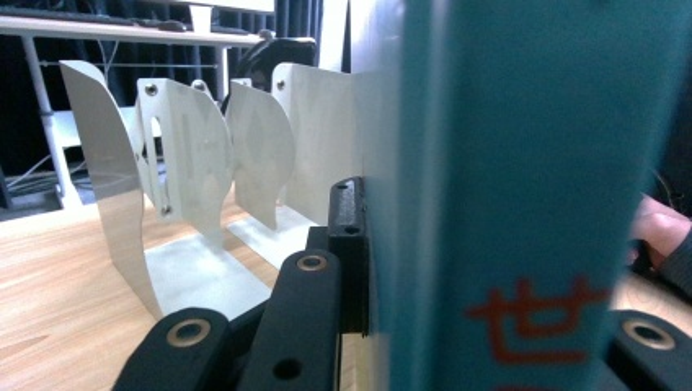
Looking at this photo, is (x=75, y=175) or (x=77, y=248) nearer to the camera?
(x=77, y=248)

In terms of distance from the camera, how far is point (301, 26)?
2139mm

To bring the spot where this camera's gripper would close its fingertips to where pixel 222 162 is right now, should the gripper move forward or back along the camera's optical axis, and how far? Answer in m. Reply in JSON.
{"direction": "forward", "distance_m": 0.157}

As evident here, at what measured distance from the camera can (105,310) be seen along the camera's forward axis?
26.5cm

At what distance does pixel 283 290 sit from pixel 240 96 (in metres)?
0.295

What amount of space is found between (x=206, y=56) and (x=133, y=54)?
331 millimetres

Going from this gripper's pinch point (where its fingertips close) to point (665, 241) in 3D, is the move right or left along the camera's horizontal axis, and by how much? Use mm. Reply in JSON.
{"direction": "right", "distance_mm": 313}

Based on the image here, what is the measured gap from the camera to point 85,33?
109.7 centimetres

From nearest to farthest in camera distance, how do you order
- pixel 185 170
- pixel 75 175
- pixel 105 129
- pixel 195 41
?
pixel 105 129 → pixel 185 170 → pixel 195 41 → pixel 75 175

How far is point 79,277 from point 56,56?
1.641 m

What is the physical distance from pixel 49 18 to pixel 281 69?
1226mm

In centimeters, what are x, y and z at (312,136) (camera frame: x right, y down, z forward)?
(-3.4, -6.4, 37.9)

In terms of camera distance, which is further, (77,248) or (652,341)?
(77,248)

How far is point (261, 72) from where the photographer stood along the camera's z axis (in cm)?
93.3

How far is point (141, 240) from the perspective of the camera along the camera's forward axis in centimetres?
21.7

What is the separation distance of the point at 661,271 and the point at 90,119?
52.9 centimetres

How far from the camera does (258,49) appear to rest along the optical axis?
87.8cm

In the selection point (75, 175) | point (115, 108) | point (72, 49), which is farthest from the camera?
point (75, 175)

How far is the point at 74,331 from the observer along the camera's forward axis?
24.5 centimetres

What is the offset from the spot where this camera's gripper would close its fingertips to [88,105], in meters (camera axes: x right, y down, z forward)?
(-0.166, -0.062, 0.100)

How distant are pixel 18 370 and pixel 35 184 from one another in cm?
179.0

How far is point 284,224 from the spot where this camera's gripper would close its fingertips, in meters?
0.306

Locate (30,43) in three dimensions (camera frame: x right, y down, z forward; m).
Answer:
(-1.153, -0.559, 1.289)

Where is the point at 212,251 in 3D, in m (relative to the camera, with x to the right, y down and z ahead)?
(-0.128, 0.055, 0.343)

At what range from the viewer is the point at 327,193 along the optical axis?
385 millimetres

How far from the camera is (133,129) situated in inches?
11.67
